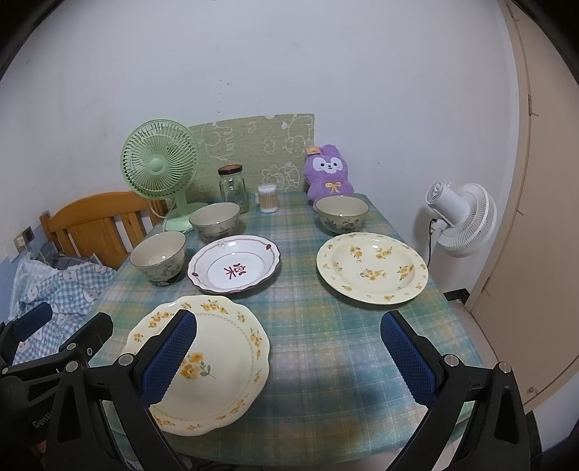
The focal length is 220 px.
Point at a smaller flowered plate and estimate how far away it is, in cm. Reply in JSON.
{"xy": [234, 263], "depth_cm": 43.6}
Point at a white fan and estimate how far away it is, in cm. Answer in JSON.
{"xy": [467, 210], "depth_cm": 56.9}
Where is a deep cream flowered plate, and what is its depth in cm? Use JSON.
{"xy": [375, 269], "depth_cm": 40.0}
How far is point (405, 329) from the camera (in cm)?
8.5
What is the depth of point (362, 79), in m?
0.54
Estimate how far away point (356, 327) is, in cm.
30.1
